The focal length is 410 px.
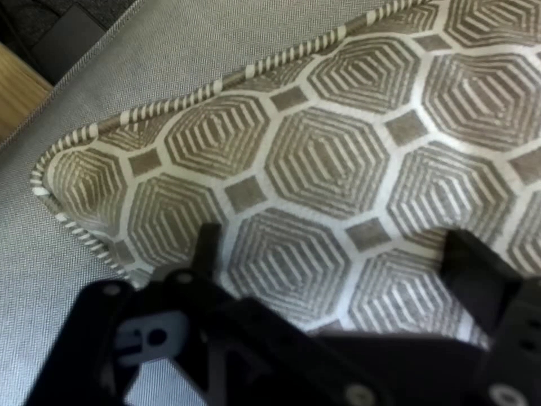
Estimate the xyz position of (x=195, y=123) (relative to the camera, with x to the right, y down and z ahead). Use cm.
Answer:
(-3.3, -3.5, 18.2)

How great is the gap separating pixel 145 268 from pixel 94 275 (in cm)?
9.4

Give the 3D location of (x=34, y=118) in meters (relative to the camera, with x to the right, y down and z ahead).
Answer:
(-0.147, -0.053, 0.251)

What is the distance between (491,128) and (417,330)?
8.2 cm

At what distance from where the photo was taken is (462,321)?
15.7 centimetres

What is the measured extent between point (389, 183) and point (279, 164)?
1.71 inches

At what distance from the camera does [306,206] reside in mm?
164

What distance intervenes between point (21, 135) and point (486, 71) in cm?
25.2

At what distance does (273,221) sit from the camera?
0.164 m

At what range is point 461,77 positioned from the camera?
0.556ft

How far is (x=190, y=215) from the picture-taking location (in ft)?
0.553

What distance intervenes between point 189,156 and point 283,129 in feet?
0.135

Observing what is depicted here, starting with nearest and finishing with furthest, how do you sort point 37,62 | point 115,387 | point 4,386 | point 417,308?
point 115,387 → point 417,308 → point 4,386 → point 37,62

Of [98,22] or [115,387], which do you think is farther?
[98,22]

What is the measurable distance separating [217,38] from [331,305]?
184 millimetres

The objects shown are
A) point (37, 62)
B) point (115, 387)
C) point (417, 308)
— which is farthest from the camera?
point (37, 62)

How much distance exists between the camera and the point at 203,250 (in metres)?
0.132

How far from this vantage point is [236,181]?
0.169 metres

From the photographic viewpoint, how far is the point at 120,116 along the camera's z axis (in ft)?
0.637

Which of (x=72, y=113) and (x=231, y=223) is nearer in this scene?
(x=231, y=223)

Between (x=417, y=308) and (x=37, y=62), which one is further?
(x=37, y=62)

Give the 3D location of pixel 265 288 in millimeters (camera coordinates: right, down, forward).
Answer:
(-2, 34, 163)

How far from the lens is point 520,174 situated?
0.158 metres
